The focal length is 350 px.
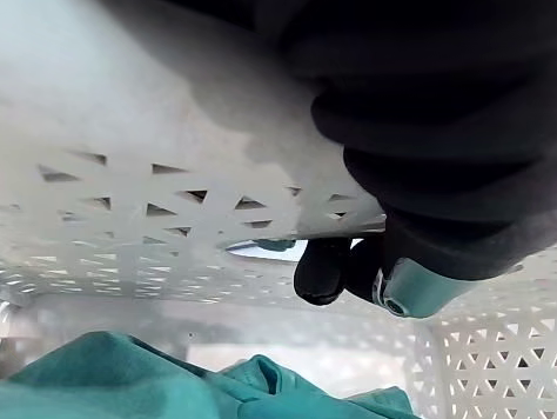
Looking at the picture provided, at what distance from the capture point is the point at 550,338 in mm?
199

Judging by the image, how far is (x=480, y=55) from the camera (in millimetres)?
41

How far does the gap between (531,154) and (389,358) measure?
0.809 feet

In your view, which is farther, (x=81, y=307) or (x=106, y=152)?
(x=81, y=307)

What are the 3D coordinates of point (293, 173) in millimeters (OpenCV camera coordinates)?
(4, -8, 83)

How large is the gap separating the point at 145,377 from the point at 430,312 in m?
0.116

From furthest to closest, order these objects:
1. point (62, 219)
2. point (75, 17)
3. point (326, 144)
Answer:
point (62, 219) → point (326, 144) → point (75, 17)

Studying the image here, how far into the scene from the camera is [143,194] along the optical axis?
3.55 inches

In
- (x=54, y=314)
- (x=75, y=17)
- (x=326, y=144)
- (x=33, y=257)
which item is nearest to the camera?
(x=75, y=17)

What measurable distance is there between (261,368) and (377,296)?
10.7 cm

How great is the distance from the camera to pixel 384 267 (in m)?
0.106

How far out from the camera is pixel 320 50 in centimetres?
5.1

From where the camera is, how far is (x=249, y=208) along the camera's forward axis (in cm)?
9.5

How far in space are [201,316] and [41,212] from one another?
0.155 meters

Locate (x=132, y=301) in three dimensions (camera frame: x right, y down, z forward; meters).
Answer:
(-0.091, 0.058, 0.228)

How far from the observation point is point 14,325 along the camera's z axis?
0.662ft

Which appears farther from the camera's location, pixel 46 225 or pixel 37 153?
pixel 46 225

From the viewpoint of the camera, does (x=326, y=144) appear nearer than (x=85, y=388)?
Yes

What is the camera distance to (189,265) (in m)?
0.168

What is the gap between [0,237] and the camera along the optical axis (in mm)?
123

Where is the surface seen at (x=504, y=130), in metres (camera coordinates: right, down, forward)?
(0.030, -0.010, 0.045)

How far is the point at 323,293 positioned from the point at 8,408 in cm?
9.9
